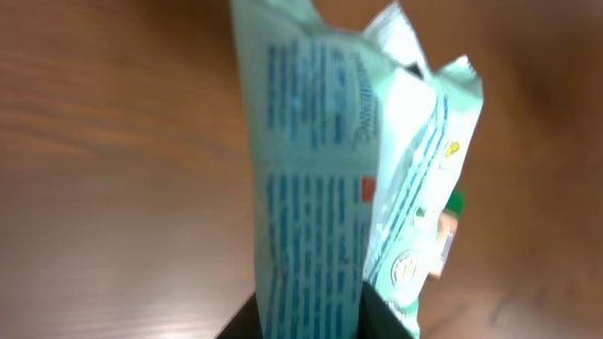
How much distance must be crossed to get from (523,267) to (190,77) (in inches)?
19.14

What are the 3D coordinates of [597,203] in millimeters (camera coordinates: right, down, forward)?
(471, 54, 531)

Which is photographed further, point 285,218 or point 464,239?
point 464,239

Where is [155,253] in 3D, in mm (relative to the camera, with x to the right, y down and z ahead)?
(-118, 68, 280)

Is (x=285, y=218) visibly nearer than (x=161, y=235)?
Yes

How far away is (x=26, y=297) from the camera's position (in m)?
0.247

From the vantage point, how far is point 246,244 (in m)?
0.310

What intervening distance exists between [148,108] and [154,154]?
0.118ft

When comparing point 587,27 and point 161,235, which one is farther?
point 587,27

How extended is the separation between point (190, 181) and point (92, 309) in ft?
0.398

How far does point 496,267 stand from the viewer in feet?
1.449

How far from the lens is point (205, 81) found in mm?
291

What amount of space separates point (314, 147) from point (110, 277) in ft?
0.873

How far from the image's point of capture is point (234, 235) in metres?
0.305

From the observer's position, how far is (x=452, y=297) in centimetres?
41.2

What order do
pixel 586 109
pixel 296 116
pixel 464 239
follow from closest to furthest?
pixel 296 116
pixel 464 239
pixel 586 109

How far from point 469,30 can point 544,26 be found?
14.5cm

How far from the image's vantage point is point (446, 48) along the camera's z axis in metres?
0.394

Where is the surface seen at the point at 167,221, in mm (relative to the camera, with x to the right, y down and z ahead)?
(-109, 42, 283)

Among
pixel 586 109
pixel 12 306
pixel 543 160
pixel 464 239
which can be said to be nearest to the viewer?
pixel 12 306

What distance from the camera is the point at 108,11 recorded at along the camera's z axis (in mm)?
262

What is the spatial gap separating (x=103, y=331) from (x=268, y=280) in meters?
0.269

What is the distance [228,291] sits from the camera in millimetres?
304
